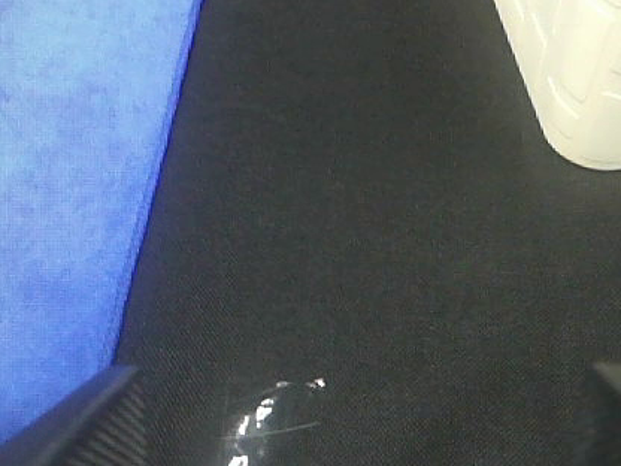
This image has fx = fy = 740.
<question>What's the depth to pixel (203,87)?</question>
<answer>The camera is 48.1 cm from pixel (203,87).</answer>
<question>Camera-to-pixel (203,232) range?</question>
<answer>Close to 41.7 cm.</answer>
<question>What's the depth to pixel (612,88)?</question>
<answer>The depth is 37.6 cm.</answer>
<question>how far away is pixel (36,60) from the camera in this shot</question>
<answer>Roughly 49.6 cm from the viewpoint.</answer>
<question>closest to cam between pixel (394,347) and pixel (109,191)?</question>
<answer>That's pixel (394,347).</answer>
